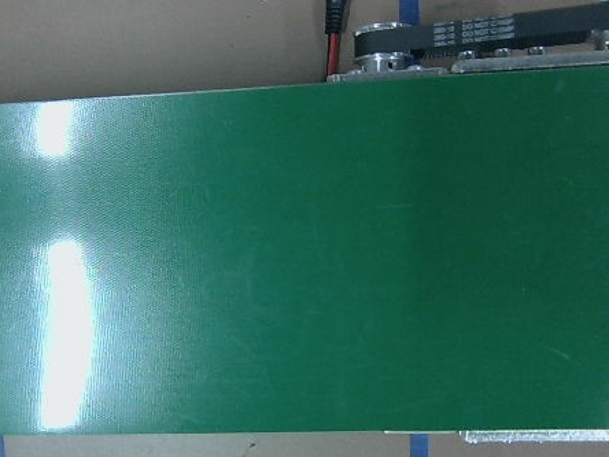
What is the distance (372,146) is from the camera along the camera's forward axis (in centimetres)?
26.6

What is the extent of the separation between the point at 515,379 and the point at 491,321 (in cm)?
2.6

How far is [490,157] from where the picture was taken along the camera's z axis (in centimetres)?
26.3

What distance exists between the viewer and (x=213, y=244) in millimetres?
274

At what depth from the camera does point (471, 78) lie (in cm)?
26.0

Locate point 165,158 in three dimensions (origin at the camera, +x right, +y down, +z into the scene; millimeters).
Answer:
(-60, -30, 273)

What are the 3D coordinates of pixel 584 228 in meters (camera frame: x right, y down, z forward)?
(0.115, 0.000, 0.262)

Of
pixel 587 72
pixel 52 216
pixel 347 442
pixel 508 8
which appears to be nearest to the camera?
pixel 587 72

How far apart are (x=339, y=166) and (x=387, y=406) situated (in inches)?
4.13

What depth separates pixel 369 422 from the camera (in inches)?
10.69

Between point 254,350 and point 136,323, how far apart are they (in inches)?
2.13

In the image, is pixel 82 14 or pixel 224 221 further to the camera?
pixel 82 14

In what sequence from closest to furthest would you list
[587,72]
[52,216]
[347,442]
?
[587,72] → [52,216] → [347,442]

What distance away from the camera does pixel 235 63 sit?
333 millimetres

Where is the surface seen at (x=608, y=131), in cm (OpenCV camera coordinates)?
(12.2, -3.9, 25.9)

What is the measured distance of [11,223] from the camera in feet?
0.92

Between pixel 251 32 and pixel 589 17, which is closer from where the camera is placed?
pixel 589 17

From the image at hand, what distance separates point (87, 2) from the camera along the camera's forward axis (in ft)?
1.10

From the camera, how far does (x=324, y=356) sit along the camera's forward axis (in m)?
0.27

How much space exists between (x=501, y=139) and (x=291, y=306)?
111mm

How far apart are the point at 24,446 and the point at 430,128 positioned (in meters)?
0.29

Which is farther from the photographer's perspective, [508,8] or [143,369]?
[508,8]

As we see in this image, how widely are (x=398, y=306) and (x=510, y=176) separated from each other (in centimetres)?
7.1
